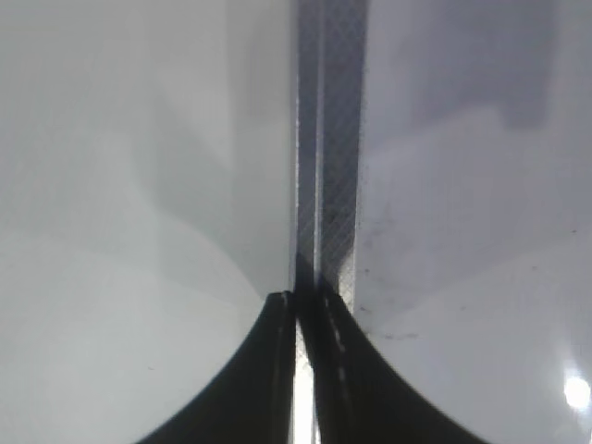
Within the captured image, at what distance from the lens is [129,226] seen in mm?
128

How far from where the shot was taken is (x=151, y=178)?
0.410 ft

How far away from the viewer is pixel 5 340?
0.13 meters

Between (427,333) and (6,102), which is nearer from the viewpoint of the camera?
(6,102)

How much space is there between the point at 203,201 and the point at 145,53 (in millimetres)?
41

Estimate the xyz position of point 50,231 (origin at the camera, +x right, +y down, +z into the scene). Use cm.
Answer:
(-6.8, 0.7, 12.7)

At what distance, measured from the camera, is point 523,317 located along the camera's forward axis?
143mm

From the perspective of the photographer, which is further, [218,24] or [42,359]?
[42,359]

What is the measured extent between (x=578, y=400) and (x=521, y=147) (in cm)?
8.9

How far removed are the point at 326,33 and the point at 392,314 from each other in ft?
0.27

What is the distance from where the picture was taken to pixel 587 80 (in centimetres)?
12.5

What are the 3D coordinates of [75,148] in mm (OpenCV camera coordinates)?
(-58, -15, 122)

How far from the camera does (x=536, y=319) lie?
0.470 feet

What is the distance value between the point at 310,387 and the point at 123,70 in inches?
3.95

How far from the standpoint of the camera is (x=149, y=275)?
132mm

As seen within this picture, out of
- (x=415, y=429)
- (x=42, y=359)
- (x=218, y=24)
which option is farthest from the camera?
(x=42, y=359)

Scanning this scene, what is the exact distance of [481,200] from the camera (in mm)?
132

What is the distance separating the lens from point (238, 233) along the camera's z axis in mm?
130

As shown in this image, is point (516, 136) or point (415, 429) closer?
point (415, 429)

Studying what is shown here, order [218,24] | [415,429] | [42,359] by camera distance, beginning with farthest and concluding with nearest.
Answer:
[42,359] > [218,24] > [415,429]

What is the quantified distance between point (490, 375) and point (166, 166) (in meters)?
0.12

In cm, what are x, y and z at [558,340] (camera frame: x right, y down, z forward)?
(8.3, 4.3, 14.6)

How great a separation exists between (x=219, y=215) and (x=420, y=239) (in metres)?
0.06
